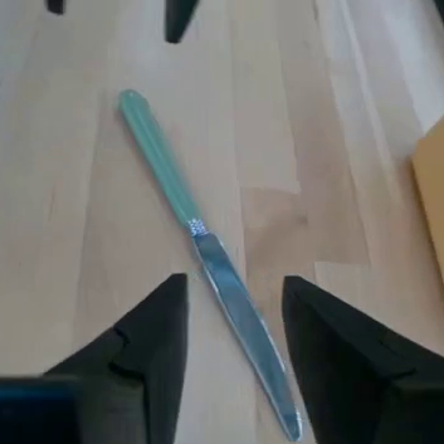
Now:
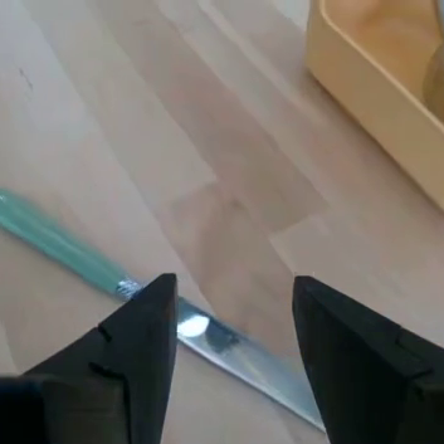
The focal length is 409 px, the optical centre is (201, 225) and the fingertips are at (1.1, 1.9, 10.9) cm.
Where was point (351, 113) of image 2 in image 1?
[426, 212]
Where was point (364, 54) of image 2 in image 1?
out of view
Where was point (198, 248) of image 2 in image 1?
[260, 234]
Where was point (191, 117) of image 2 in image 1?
[304, 137]
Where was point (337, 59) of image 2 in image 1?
[443, 164]
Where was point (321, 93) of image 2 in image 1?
[411, 183]
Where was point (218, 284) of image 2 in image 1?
[260, 270]
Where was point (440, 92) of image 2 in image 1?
out of view
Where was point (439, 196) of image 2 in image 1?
out of view
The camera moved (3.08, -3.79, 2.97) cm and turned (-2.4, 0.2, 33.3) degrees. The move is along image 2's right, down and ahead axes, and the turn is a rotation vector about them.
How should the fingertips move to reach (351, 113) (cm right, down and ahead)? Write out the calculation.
Match in image 1: (426, 212)
Lens distortion: small
Corrected for the turn = (426, 212) rotated by (2.4, -0.2, -33.3) degrees = (377, 74)
Disparity in y = 74 - 113 = -39 px
Pixels from centre = 74 - 225 = -151 px
Depth = (focal length · move down - pixels from centre · move ahead) / disparity = (409 · (-3.79) - (-151) · 2.97) / (-39) = (-1550.11 - (-448.47)) / (-39) = -1101.64 / (-39) = 28.2 cm
Right of the camera = (x - centre x) · depth / focal length = (351 - 201) · 28.2 / 409 = 10.3 cm
Down from the camera = (y - centre y) · depth / focal length = (113 - 225) · 28.2 / 409 = -7.7 cm
From the fingertips = (right, down, depth) - fingertips = (10.3, -7.7, 28.2) - (1.1, 1.9, 10.9) = (9.2, -9.6, 17.3) cm
If I closed now, would that point be between the fingertips? no
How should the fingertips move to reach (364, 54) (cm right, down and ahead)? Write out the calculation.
Match in image 1: out of view, so can't triangulate
Estimated depth ≈ 23.6 cm
Right of the camera ≈ 9.5 cm
Down from the camera ≈ -10.0 cm
From the fingertips = (right, down, depth) - fingertips = (9.5, -10.0, 23.6) - (1.1, 1.9, 10.9) = (8.4, -11.9, 12.7) cm
If I closed now, would that point be between the fingertips? no
